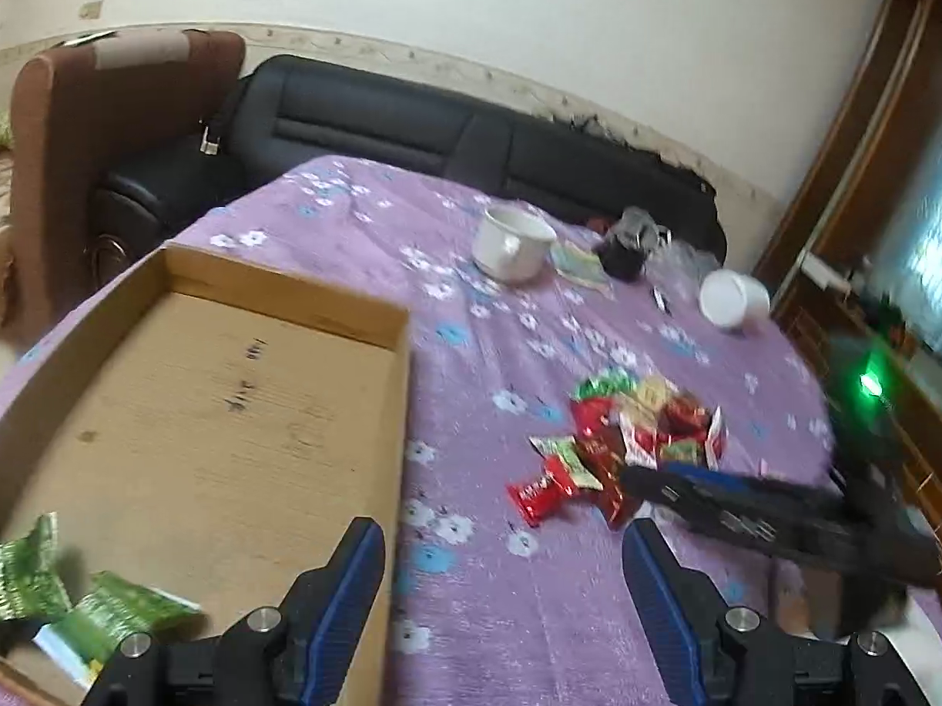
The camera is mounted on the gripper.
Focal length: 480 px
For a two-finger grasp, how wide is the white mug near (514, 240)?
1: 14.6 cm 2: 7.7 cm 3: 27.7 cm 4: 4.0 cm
2

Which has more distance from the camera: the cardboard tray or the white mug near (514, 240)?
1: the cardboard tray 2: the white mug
2

